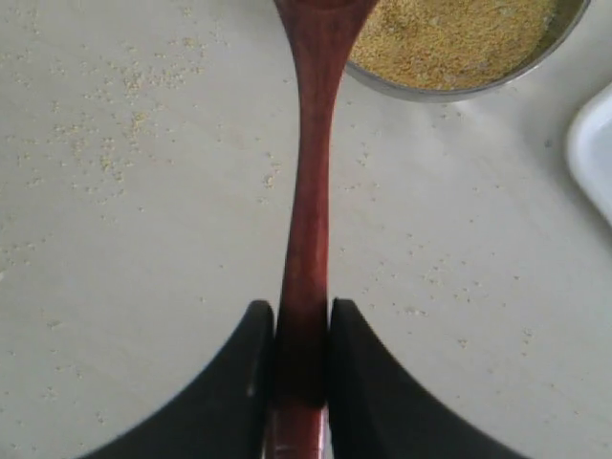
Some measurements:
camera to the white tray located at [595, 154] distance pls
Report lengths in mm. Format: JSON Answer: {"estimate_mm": 269}
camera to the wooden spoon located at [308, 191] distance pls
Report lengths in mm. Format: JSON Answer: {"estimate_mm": 110}
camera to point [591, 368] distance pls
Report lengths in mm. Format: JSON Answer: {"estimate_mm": 270}
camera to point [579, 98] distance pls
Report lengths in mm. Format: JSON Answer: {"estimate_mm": 273}
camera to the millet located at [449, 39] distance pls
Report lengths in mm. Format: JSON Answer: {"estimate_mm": 233}
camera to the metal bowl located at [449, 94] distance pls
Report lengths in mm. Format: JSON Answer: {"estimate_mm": 216}
